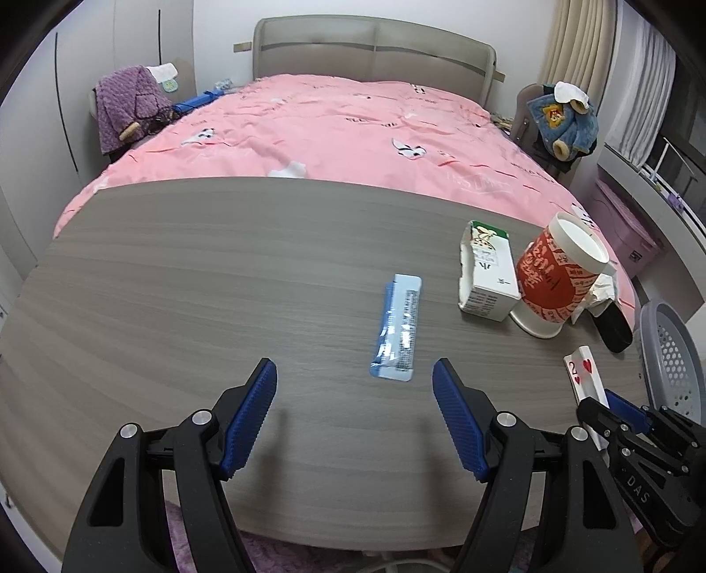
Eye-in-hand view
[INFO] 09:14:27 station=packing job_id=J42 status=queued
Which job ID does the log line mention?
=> The log line gives the job ID as J42.
I need the width of the sachet near (397, 329). [cm] Digits only.
=> 2.2
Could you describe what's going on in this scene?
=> A gripper with dark arms and blue pads reaches over a grey wood-grain table holding a small packet, a carton, a paper cup and a few other items. Behind the table is a bed with a patterned pink cover and a grey headboard. Clothes hang on seats either side of the bed, and curtains hang by a window on the right.
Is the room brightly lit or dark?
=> Brightly and fairly evenly lit
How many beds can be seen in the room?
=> Just one
